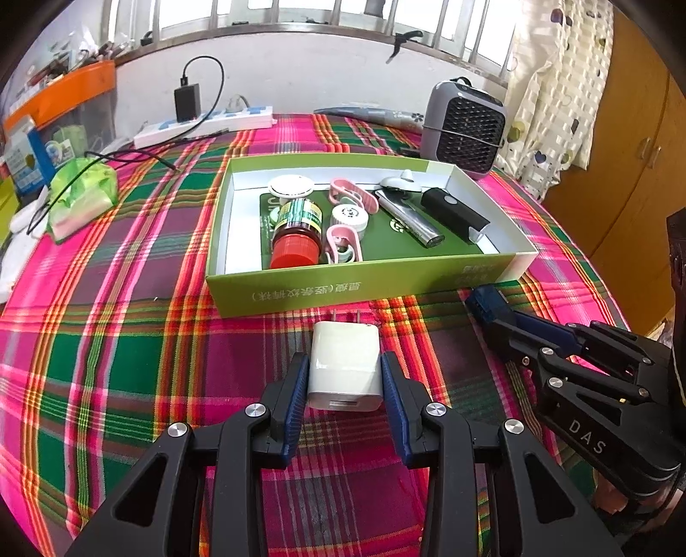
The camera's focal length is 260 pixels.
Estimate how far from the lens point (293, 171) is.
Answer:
Roughly 224 mm.
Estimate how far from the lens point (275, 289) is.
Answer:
Roughly 131 mm.
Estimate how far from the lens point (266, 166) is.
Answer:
Roughly 213 mm.
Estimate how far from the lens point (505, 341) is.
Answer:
Roughly 130 mm.
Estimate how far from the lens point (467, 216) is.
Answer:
Roughly 207 mm.
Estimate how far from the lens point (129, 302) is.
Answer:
Roughly 136 mm.
